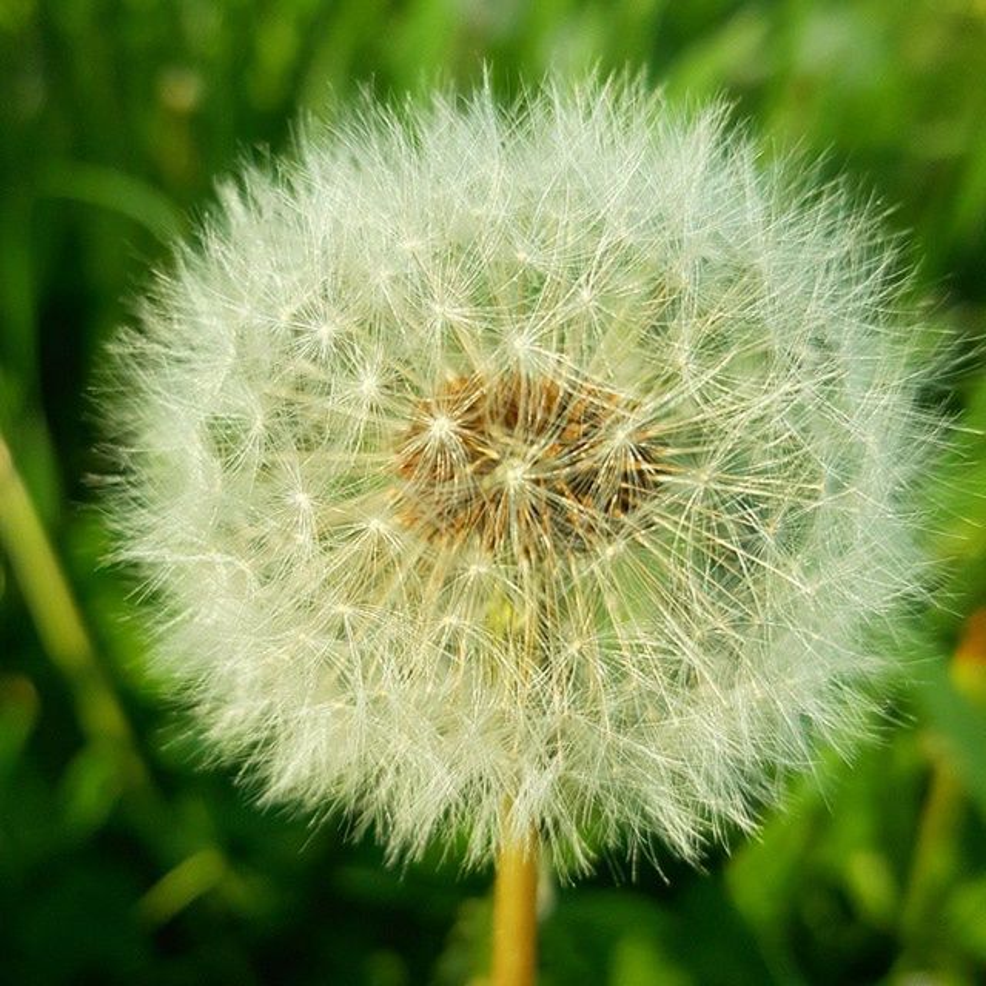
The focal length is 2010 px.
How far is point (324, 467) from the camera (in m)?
0.11
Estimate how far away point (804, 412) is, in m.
0.11
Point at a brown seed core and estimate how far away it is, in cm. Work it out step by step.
Pixel: (523, 464)
Edges: (399, 470), (658, 458)
Apparent size = sqrt((658 - 399)^2 + (470 - 458)^2) = 259 px
True size ≈ 1.4 cm
Depth = focal length * true size / apparent size = 2010 * 1.4 / 259 = 10.9 cm
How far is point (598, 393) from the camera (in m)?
0.11
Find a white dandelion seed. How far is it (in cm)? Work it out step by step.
Pixel: (526, 472)
Edges: (119, 509), (926, 435)
Apparent size = sqrt((926 - 119)^2 + (509 - 435)^2) = 810 px
True size ≈ 4.4 cm
Depth = focal length * true size / apparent size = 2010 * 4.4 / 810 = 10.9 cm
